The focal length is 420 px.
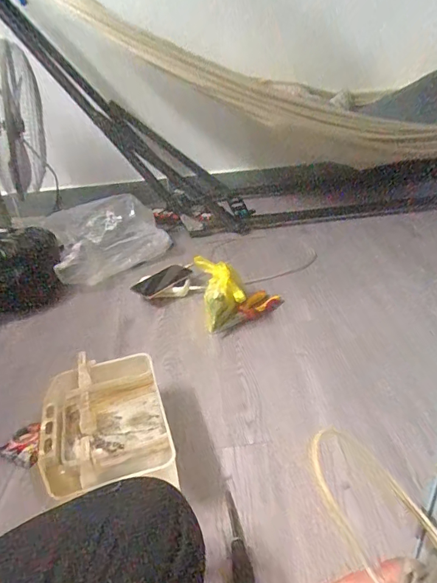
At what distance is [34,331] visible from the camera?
1015 millimetres

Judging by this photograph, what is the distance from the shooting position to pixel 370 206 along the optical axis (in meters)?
1.349

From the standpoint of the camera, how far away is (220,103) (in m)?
1.192

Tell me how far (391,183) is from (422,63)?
0.425 metres

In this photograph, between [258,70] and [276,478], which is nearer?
[276,478]

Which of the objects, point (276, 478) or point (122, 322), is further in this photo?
point (122, 322)

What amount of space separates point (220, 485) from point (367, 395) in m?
0.285

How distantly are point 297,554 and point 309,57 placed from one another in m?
1.333

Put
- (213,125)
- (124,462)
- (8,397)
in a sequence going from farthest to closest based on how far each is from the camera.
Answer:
(213,125), (8,397), (124,462)

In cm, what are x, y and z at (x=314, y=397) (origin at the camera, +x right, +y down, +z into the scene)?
(16.5, 18.3, 72.0)

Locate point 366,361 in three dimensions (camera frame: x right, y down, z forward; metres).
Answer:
(0.263, 0.124, 0.742)

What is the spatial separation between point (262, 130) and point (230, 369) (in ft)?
2.998

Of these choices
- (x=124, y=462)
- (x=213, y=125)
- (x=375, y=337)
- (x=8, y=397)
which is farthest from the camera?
(x=213, y=125)

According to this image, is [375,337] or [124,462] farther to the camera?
[375,337]

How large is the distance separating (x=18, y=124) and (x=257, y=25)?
2.795 feet

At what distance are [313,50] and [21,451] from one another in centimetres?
133.4

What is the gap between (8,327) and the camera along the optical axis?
1.002 m

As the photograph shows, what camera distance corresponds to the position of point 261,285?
111.3cm

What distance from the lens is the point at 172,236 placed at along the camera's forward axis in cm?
126.9

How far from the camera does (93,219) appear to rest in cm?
128.8

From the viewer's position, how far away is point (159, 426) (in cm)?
60.6

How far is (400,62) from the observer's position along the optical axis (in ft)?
4.444

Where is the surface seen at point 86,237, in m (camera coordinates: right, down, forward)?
(-0.404, -0.165, 1.283)
